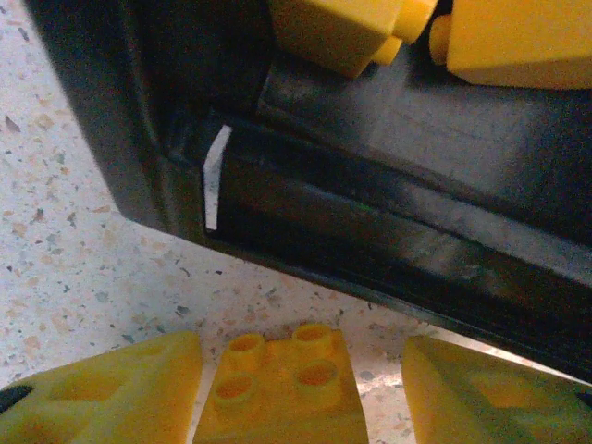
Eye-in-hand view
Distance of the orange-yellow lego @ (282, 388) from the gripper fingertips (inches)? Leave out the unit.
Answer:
0.9
